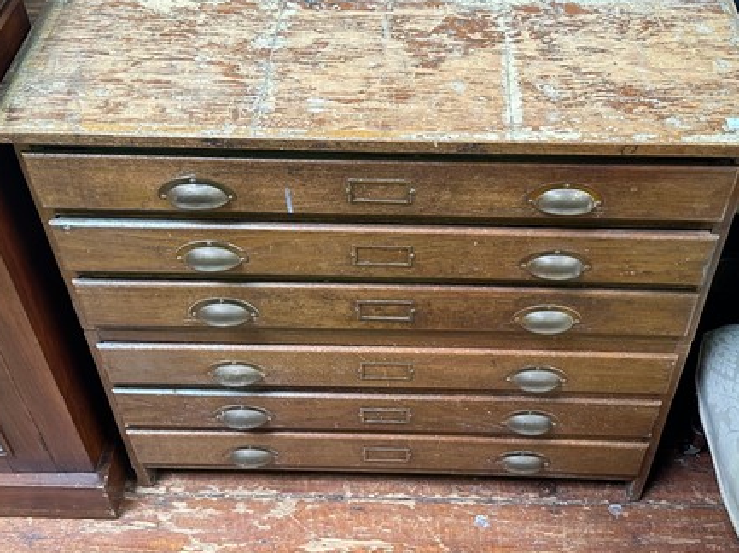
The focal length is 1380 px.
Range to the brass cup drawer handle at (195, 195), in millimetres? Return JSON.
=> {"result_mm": 1723}
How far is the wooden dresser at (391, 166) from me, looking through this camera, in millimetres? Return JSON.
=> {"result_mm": 1693}
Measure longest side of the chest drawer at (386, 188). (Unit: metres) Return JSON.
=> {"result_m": 0.868}
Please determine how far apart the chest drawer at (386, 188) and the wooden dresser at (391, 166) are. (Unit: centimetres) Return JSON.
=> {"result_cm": 3.7}
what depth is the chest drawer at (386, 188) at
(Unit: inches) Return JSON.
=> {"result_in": 67.7}
